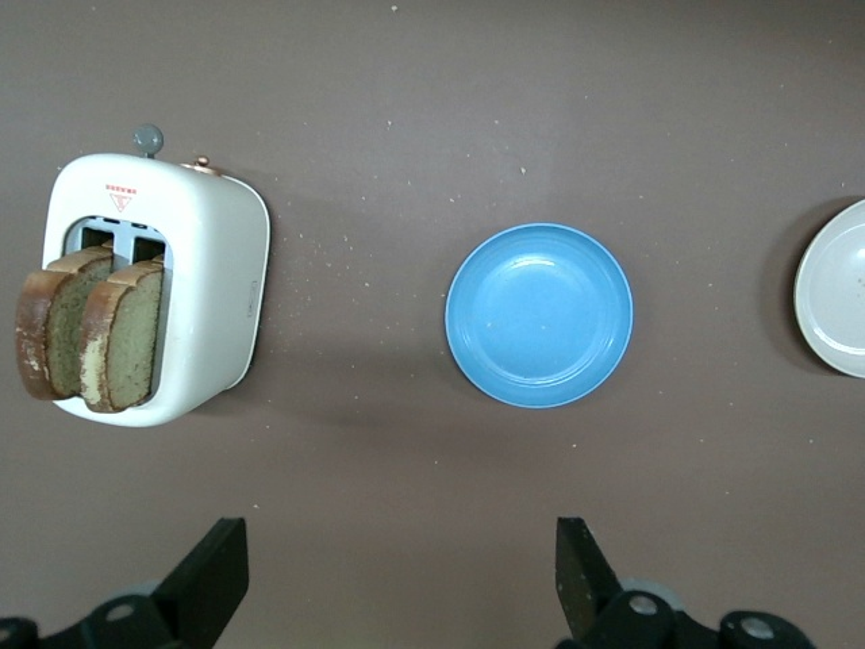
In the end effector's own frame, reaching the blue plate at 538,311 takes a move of 0.121 metres to the right, 0.047 metres up and 0.414 metres forward.
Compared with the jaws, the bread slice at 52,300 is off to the left.
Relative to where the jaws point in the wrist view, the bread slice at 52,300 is 0.066 metres up.
